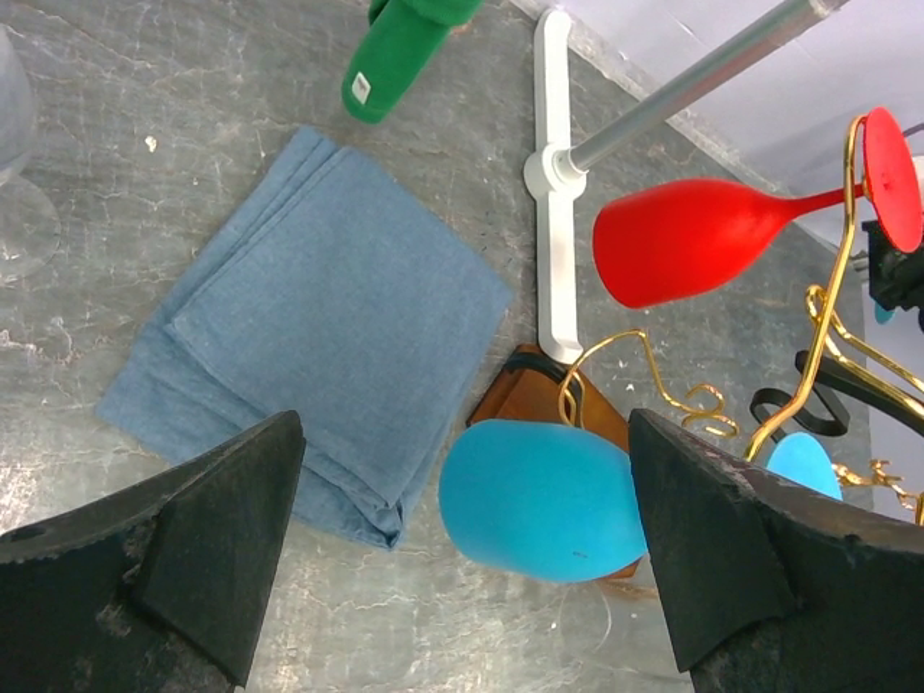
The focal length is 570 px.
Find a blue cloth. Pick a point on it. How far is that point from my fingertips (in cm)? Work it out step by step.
Where the fingertips would meet: pixel (461, 418), depth ≈ 14.9 cm
Blue cloth: pixel (335, 303), depth ≈ 39.2 cm
Ahead = object depth - fingertip depth = 39.2 - 14.9 = 24.3 cm
Right of the fingertips ≈ -9.2 cm
Down from the fingertips ≈ -4.8 cm
Distance = sqrt(ahead^2 + right^2 + down^2) = sqrt(24.3^2 + (-9.2)^2 + (-4.8)^2) = 26.4 cm
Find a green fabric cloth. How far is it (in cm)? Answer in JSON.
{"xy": [409, 29], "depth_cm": 29.1}
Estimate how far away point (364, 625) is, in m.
0.376
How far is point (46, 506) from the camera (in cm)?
29.9
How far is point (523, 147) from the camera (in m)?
0.544
